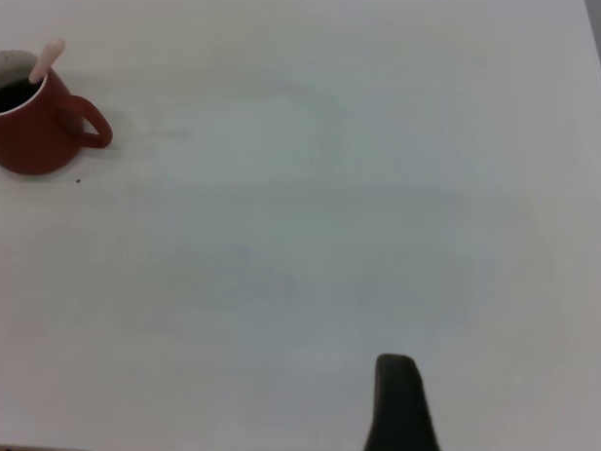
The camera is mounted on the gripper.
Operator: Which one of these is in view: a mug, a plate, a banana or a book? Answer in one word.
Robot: Mug
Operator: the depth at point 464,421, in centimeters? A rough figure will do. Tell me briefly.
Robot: About 47 cm.
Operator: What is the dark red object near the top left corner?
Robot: A mug
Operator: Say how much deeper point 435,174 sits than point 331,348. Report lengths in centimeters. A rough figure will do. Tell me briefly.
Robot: That's about 8 cm.
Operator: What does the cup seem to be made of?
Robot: Glazed ceramic
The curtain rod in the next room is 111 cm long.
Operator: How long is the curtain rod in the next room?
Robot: 111 cm
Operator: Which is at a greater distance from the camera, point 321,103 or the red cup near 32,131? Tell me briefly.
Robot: Point 321,103, it's more distant.
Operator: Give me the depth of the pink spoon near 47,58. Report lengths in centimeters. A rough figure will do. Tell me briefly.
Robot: Close to 53 cm.
